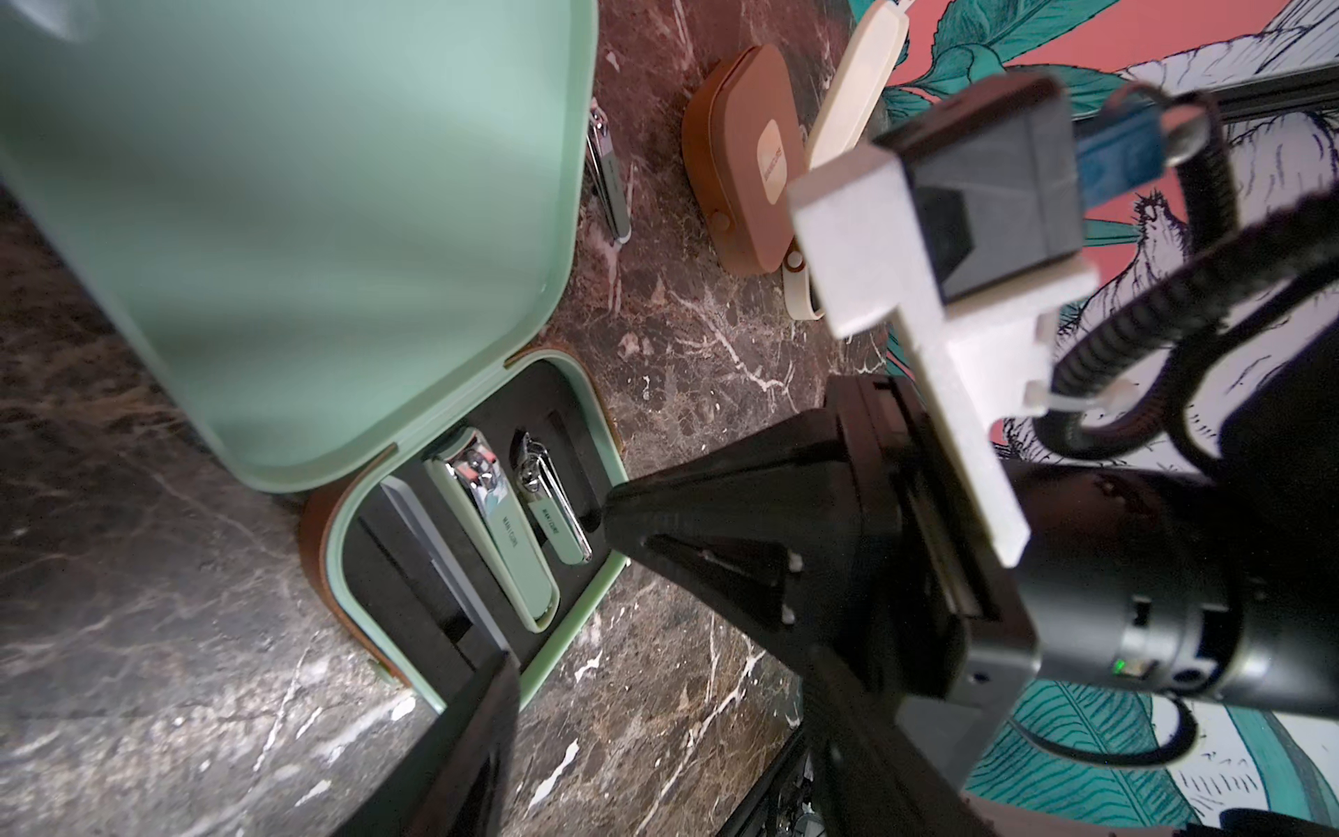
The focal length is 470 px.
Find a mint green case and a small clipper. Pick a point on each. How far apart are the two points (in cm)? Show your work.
Mint green case: at (295, 178), depth ~ 9.9 cm
Small clipper: at (546, 498), depth ~ 18.3 cm
Gap in the image plane ~ 8.5 cm
Depth gap = 18.3 - 9.9 = 8.4 cm
Distance = sqrt(gap in the image plane**2 + depth gap**2) = sqrt(8.5**2 + 8.4**2) = 12.0 cm
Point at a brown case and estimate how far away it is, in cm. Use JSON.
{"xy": [741, 123], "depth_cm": 26.2}
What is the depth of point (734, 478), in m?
0.142
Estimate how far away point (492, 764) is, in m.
0.082
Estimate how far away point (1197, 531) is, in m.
0.114
